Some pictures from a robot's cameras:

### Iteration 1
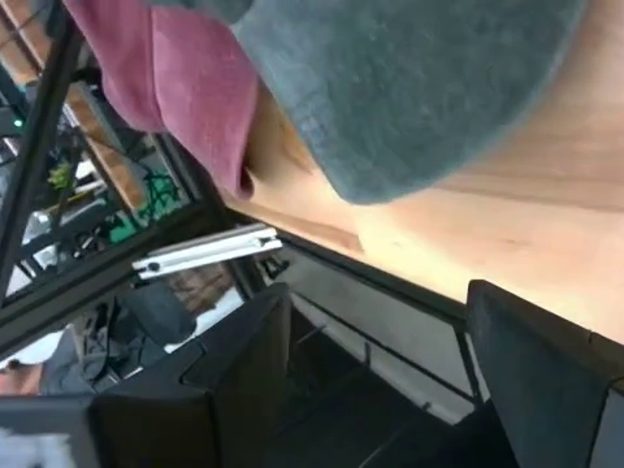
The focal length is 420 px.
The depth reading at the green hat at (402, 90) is 11 centimeters.
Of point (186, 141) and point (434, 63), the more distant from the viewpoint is point (186, 141).
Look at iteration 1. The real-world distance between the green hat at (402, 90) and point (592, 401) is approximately 8 centimeters.
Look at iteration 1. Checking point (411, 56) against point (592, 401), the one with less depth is point (592, 401).

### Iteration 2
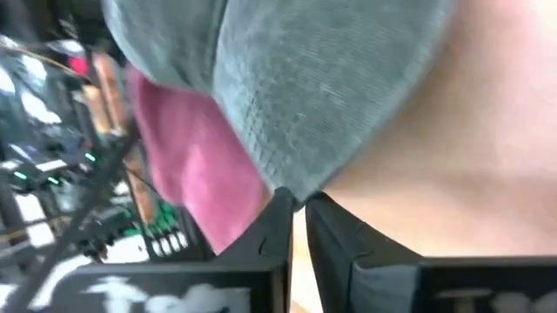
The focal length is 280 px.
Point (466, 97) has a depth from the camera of 9 centimeters.
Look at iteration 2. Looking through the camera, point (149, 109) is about 22 centimeters away.
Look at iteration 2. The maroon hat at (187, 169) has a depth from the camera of 23 centimeters.
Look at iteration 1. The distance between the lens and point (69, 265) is 39 centimeters.
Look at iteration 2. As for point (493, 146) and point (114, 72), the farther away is point (114, 72).
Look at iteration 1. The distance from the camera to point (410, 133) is 11 centimeters.
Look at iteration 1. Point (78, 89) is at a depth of 119 centimeters.
